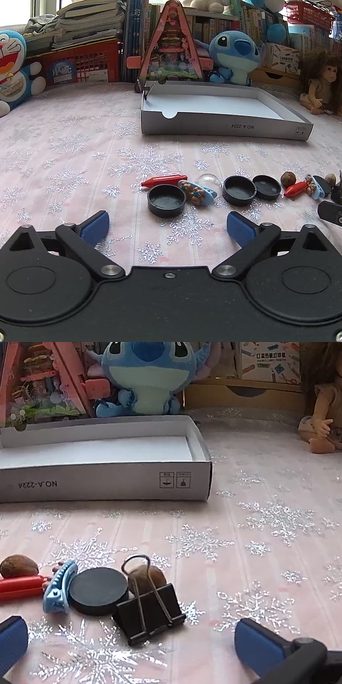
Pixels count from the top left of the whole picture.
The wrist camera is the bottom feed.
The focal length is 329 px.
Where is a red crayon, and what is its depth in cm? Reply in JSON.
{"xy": [13, 588], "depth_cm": 17.9}
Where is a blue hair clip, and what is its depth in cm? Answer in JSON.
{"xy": [58, 589], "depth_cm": 17.1}
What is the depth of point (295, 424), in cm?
51.3
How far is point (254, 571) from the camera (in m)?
0.199
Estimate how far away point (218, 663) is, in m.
0.142
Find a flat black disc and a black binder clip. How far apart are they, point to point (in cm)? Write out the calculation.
Flat black disc: at (98, 590), depth ≈ 17.8 cm
Black binder clip: at (149, 611), depth ≈ 16.3 cm
Difference in the image plane ≈ 2.8 cm
Depth difference = 17.8 - 16.3 = 1.5 cm
Distance = sqrt(difference in the image plane^2 + depth difference^2) = sqrt(2.8^2 + 1.5^2) = 3.2 cm
